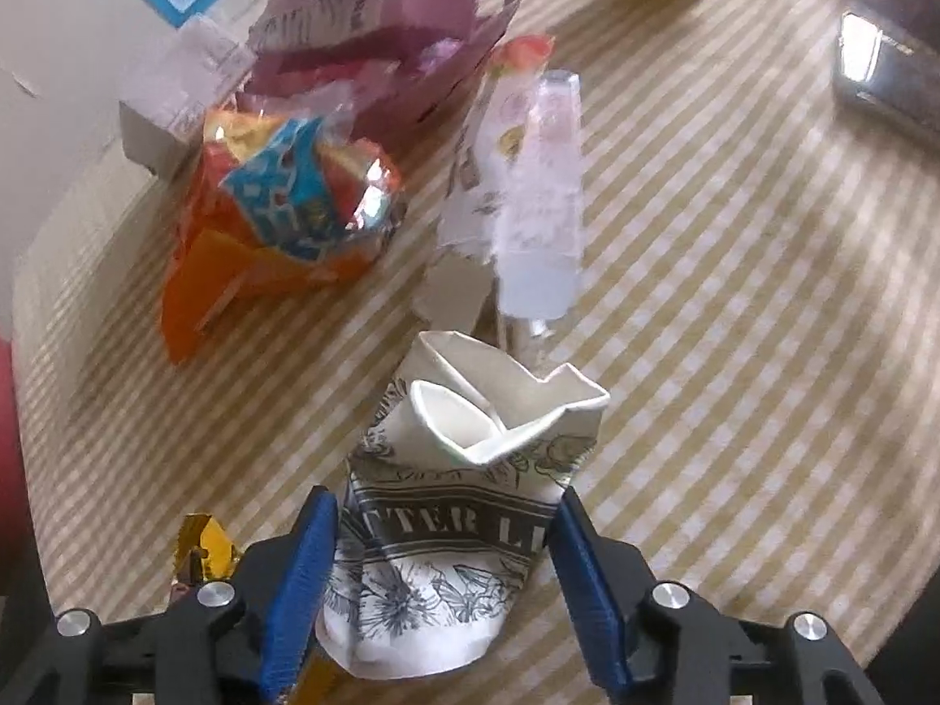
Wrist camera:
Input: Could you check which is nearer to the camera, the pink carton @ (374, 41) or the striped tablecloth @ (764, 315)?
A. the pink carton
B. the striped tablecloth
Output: B. the striped tablecloth
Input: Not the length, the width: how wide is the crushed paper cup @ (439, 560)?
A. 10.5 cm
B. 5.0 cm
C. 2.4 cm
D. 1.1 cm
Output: B. 5.0 cm
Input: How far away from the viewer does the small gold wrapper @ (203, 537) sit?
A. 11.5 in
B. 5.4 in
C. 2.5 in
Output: B. 5.4 in
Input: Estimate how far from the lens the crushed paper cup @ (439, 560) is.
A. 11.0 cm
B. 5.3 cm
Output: A. 11.0 cm
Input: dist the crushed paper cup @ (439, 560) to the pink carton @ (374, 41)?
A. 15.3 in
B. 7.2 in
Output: B. 7.2 in
